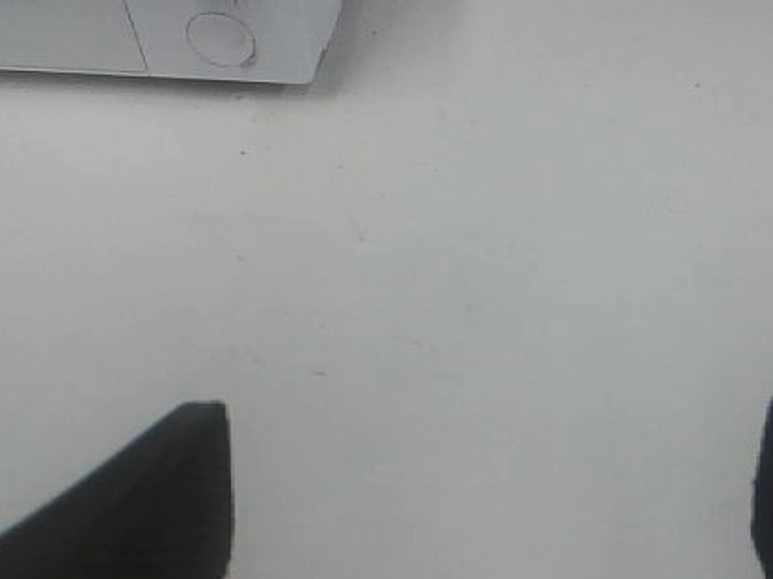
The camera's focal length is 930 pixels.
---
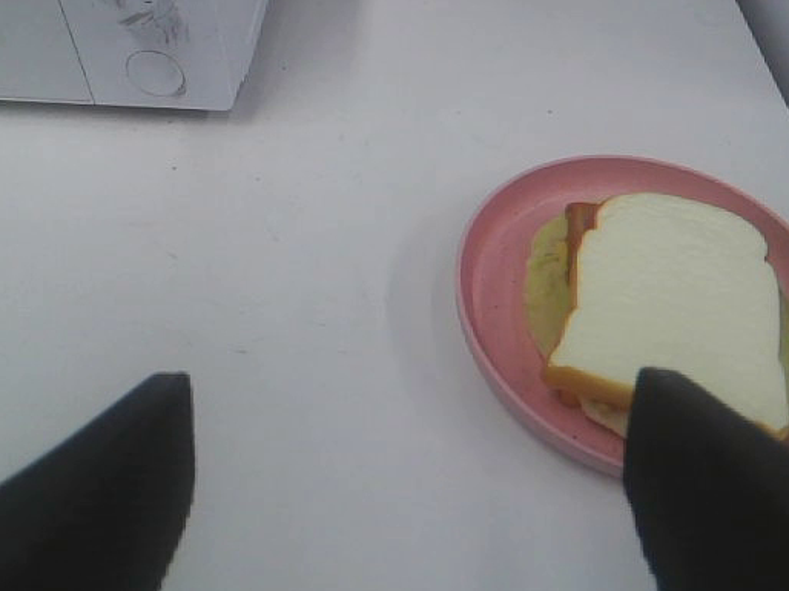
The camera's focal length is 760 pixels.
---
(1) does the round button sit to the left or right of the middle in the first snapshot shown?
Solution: Left
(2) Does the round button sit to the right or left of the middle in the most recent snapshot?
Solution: Left
